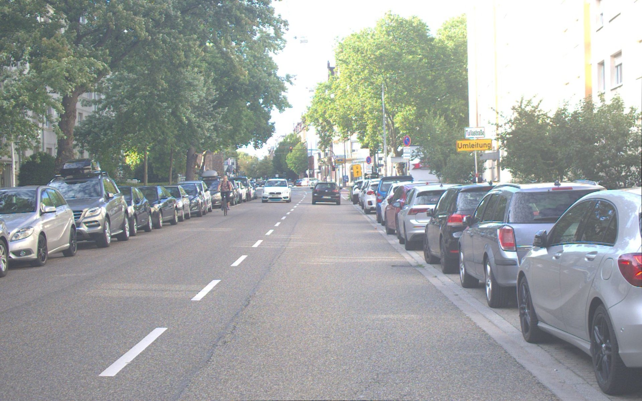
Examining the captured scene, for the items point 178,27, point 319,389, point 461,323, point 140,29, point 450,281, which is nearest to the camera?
point 319,389

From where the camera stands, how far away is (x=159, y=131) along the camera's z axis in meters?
64.2

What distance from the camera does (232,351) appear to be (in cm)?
1027

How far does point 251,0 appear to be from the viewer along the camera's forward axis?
4778 centimetres

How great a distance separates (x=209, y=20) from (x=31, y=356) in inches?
1620

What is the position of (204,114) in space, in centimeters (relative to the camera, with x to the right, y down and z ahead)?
(-700, -499, 6990)

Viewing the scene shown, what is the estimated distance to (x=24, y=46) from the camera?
137 ft

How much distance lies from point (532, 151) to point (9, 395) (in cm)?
3982

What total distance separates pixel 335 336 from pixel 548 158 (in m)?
35.9

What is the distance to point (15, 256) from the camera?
64.0 feet

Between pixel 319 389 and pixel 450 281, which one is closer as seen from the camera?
pixel 319 389

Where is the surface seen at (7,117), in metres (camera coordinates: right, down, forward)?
(-10.47, -2.64, 38.47)

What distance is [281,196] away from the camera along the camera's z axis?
7374 centimetres

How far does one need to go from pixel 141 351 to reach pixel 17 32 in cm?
3531

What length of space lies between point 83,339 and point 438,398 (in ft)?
13.9

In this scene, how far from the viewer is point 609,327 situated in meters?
7.96

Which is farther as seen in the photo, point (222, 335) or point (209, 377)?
point (222, 335)

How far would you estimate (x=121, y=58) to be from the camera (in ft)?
148

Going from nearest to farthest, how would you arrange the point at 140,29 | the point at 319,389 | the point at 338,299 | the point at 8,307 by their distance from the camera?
the point at 319,389 < the point at 8,307 < the point at 338,299 < the point at 140,29

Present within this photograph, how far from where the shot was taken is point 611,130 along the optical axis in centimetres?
3664

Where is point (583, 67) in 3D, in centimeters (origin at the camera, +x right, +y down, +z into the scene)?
(1313, -636, 5683)

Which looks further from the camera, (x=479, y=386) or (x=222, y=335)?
(x=222, y=335)

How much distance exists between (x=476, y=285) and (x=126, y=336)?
21.5ft
